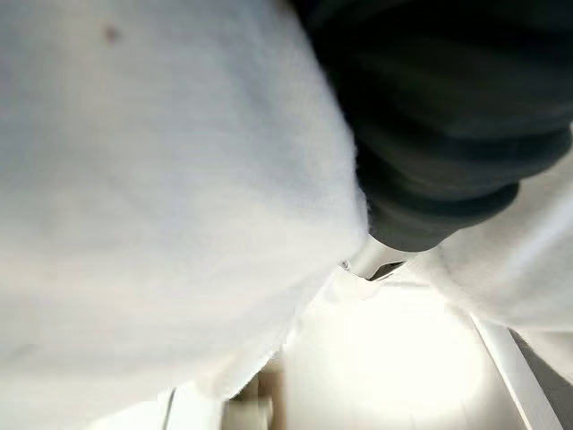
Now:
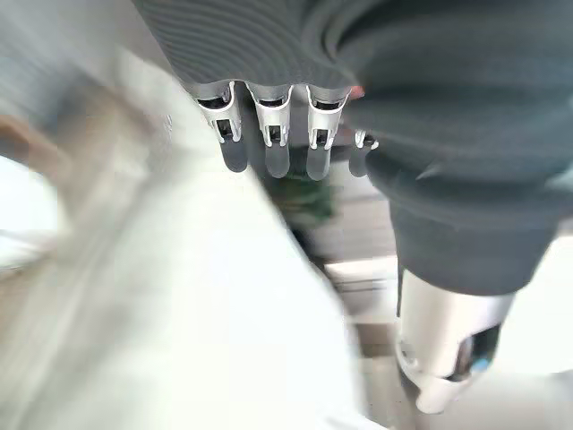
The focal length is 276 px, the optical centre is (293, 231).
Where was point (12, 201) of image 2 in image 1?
out of view
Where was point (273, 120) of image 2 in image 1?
moved
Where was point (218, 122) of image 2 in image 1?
moved
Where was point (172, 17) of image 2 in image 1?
moved
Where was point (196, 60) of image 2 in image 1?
moved
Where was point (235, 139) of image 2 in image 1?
moved
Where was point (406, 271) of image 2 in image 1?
on the gripper
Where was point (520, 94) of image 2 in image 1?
moved
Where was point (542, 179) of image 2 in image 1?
moved
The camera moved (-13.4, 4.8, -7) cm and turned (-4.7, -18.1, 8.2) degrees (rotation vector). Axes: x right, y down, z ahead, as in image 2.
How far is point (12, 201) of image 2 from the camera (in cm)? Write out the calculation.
Match in image 1: out of view, so can't triangulate
Depth by eye ~ 35.6 cm
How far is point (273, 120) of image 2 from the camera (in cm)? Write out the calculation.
Match in image 1: it moved, so can't triangulate
Depth by eye ~ 14.5 cm
